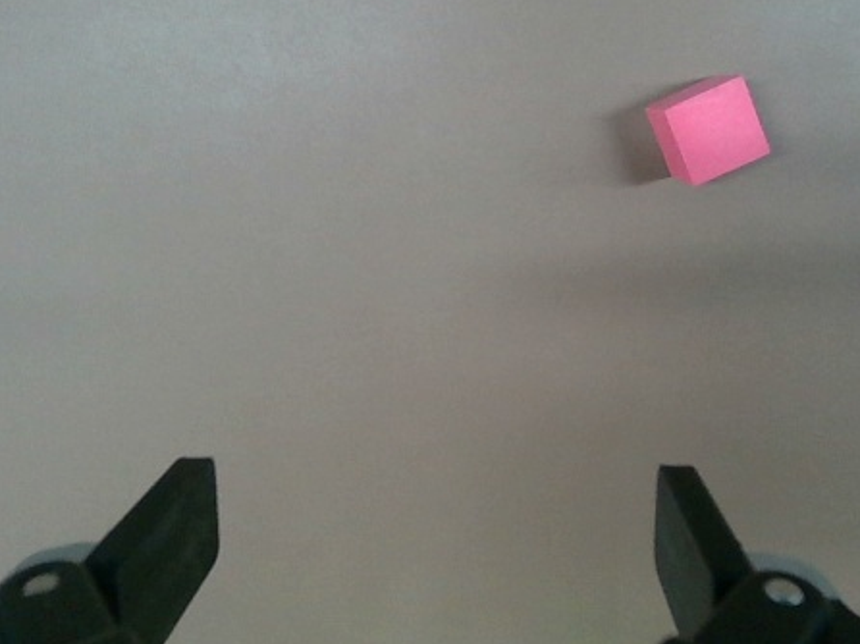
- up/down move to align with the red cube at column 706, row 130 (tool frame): up: 3.8 in
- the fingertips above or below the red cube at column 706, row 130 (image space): below
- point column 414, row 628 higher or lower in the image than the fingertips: lower
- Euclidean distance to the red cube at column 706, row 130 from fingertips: 16.3 in
